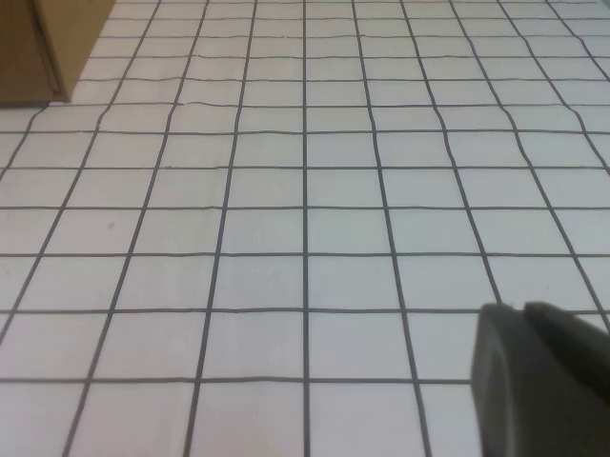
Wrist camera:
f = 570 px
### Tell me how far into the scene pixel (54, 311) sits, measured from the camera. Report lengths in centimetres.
28.7cm.

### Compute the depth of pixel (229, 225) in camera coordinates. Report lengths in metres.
0.334m.

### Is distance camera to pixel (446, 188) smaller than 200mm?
No.

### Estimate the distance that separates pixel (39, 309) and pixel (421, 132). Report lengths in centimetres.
26.8cm.

